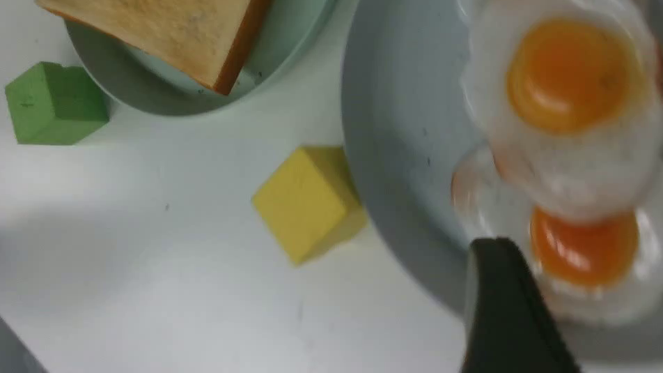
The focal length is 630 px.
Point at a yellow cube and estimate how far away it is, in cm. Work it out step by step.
Location: (305, 201)
Edges: (288, 158), (335, 244)
Size in pixels = √((335 − 288)² + (244 − 158)²) = 98 px
Actual size ≈ 4.4 cm
Depth = focal length × actual size ÷ size in pixels = 630 × 4.4 ÷ 98 = 28.3 cm
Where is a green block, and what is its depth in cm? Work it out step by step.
Location: (54, 96)
Edges: (46, 62), (67, 144)
Size in pixels = √((67 − 46)² + (144 − 62)²) = 85 px
Actual size ≈ 5.1 cm
Depth = focal length × actual size ÷ size in pixels = 630 × 5.1 ÷ 85 = 37.8 cm
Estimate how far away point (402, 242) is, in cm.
26.5
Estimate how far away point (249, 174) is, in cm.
32.8
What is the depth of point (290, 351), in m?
0.310
